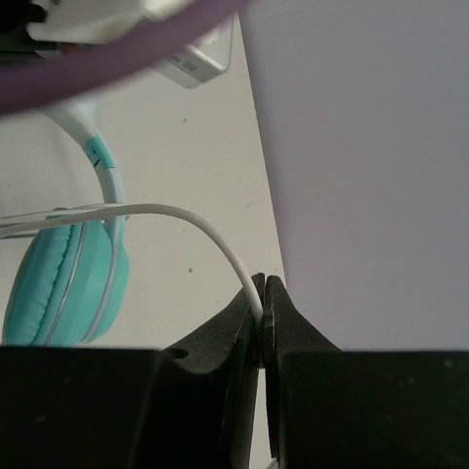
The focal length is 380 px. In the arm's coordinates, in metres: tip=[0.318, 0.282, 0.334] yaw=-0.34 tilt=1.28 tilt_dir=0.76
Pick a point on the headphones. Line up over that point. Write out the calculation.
Headphones: pixel (66, 297)
Where the gripper would land: (87, 283)
Offset right in the picture ≈ -0.009 m
Offset up in the picture ≈ -0.007 m
Picture right, in the arm's axes = (cos(yaw), sin(yaw)) = (cos(-0.34), sin(-0.34)) = (0.943, -0.333)
Picture up, in the arm's axes = (-sin(yaw), cos(yaw)) = (0.333, 0.943)
Move = offset right × picture right + offset up × picture up = -0.009 × (0.943, -0.333) + (-0.007) × (0.333, 0.943) = (-0.011, -0.004) m
Goal = tip + move = (0.318, 0.282) + (-0.011, -0.004) = (0.307, 0.278) m
Distance to move = √((-0.011)² + (-0.004)²) = 0.012 m
Lined up before the move (within 0.02 m)? 0.012 < 0.02, so yes
